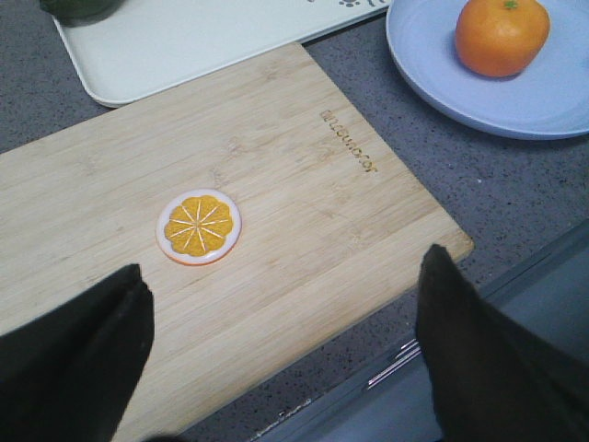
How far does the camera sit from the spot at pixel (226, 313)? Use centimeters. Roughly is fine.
28 centimetres.
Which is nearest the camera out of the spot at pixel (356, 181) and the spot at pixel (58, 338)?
The spot at pixel (58, 338).
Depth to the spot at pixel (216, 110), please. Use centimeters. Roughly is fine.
38 centimetres.
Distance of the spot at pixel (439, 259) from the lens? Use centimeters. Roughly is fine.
11 centimetres.
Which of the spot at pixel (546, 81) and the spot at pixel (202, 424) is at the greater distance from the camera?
The spot at pixel (546, 81).
